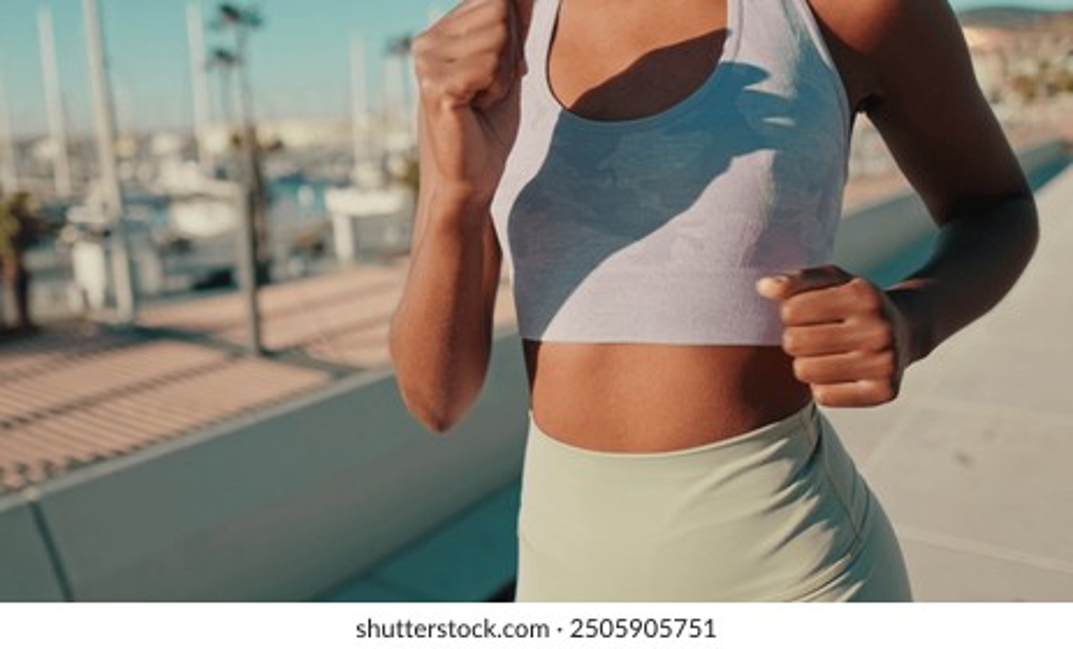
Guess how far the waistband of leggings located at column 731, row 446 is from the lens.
109.2 centimeters
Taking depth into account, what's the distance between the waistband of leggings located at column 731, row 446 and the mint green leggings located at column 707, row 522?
7.2 centimeters
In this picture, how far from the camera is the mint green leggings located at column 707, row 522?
110.0 centimeters
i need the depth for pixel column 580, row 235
110.1 centimeters
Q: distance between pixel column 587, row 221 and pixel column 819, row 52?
24.5 centimeters
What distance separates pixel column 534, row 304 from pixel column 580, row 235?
8.5 centimeters
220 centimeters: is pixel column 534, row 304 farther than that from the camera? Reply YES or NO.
NO
